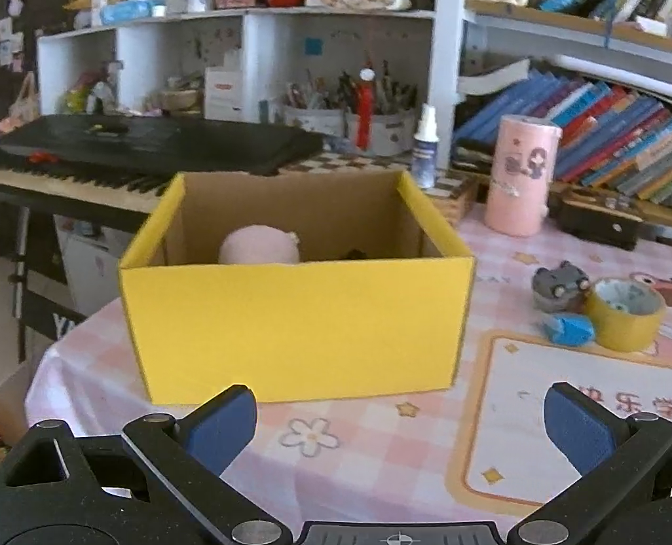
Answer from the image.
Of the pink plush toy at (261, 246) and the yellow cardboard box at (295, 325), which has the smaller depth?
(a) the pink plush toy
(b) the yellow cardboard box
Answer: b
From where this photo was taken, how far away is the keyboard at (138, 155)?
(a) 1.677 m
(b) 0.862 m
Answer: b
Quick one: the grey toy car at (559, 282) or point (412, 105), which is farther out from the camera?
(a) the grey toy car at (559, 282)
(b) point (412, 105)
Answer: b
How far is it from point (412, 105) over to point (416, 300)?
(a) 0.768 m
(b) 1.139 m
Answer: a
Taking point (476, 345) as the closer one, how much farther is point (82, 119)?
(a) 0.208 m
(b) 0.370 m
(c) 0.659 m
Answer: c
